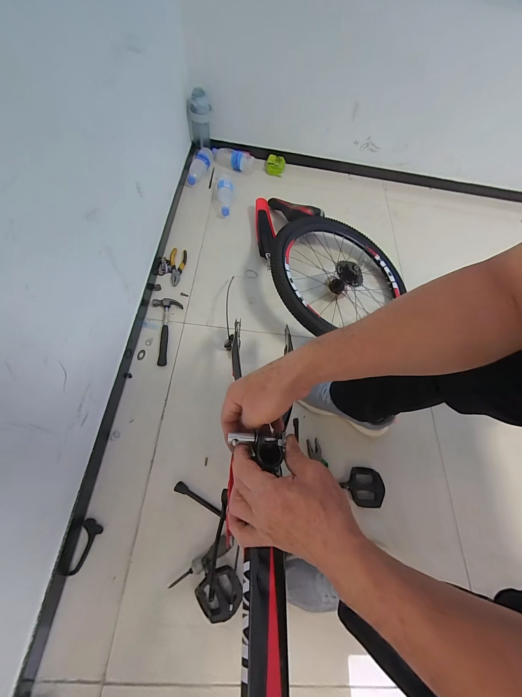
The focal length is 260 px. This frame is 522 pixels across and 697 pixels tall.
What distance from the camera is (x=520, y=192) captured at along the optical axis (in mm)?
1232

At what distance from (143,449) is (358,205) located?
1.310 metres

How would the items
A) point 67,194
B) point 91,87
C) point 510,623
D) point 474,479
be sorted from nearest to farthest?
point 510,623
point 474,479
point 91,87
point 67,194

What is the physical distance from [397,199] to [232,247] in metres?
0.878

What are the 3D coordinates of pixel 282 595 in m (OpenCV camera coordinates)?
(0.023, 0.263, 0.280)

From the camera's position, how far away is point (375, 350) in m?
0.279

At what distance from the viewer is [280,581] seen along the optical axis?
289 millimetres

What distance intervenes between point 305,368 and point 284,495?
0.419ft

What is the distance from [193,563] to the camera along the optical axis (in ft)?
1.907

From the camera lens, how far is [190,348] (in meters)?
0.820

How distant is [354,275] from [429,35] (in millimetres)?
807

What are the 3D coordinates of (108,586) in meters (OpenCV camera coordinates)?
(-0.321, 0.501, 0.554)

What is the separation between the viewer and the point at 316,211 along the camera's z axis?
958 mm

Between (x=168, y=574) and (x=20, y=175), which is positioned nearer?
(x=168, y=574)

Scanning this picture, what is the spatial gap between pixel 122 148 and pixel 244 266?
775 mm

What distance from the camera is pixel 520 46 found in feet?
2.925

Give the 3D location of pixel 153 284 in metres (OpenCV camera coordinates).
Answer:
(-0.363, -0.214, 0.887)

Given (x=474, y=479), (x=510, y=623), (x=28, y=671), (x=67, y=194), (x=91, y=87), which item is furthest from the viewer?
(x=67, y=194)

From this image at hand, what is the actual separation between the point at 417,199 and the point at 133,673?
1833 millimetres

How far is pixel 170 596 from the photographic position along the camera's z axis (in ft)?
1.842

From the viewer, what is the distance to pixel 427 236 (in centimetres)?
129.5

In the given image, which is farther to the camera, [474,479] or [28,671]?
[474,479]

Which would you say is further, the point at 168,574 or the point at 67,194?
the point at 67,194
